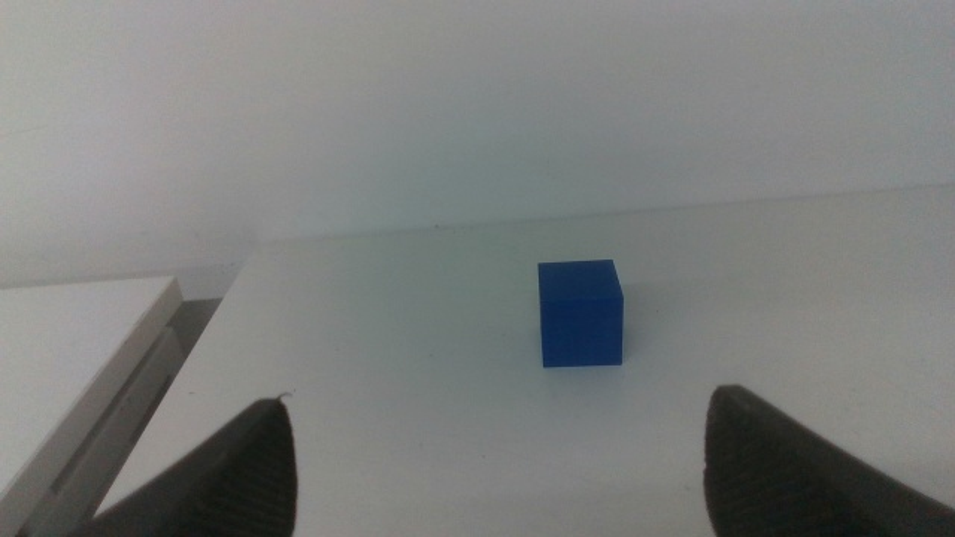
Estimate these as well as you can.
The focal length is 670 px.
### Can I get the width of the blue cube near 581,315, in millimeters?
roughly 49 millimeters

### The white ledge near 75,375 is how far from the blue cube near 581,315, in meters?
roughly 0.354 meters

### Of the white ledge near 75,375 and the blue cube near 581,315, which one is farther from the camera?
the white ledge

